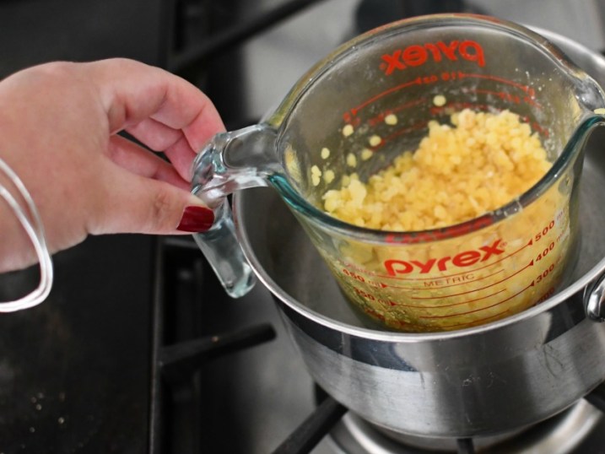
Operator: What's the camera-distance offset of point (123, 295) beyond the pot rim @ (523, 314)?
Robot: Approximately 14.1 cm
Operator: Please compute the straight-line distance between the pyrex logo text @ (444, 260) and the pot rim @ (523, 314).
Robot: Approximately 3.9 cm
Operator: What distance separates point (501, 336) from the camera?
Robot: Approximately 46.4 cm
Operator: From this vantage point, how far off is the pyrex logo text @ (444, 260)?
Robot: Approximately 47.3 cm
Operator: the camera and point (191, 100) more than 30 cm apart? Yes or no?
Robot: Yes
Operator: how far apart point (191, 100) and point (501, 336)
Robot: Approximately 17.3 cm
